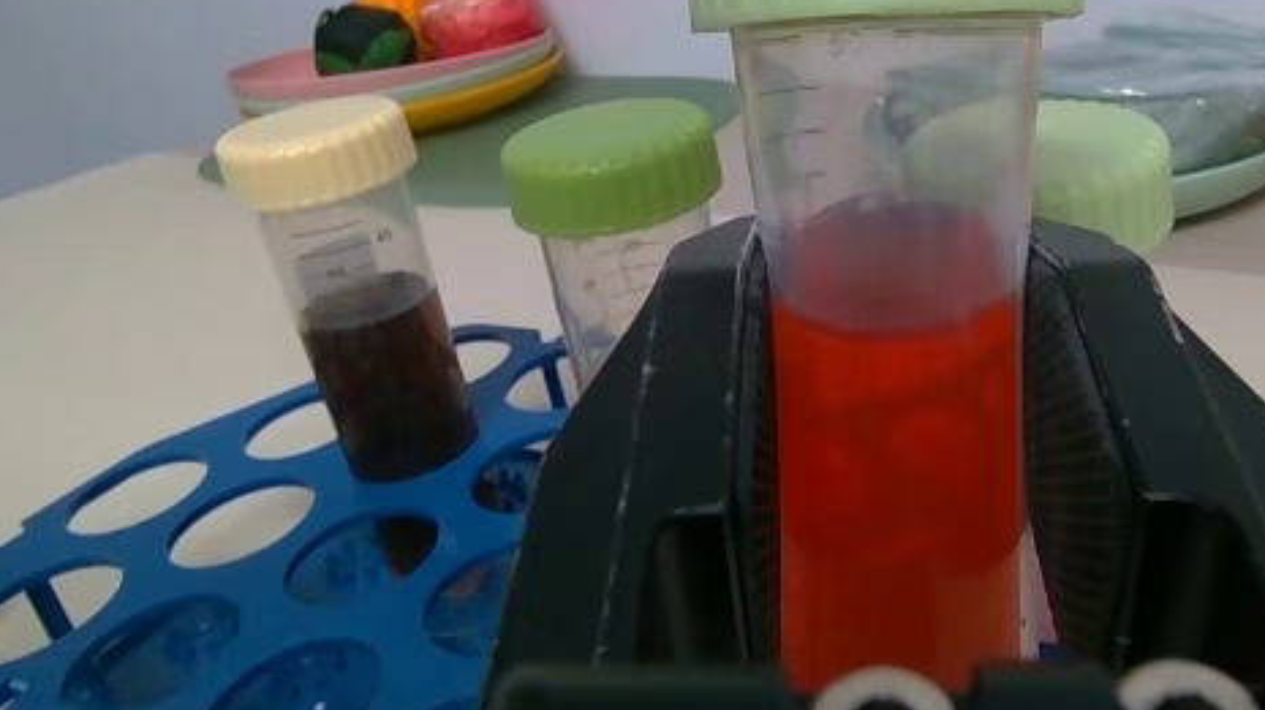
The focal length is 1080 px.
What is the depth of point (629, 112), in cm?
18.1
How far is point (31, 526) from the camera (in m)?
0.223
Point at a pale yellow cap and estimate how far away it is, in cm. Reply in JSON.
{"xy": [325, 150], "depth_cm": 19.5}
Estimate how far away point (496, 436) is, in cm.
23.3
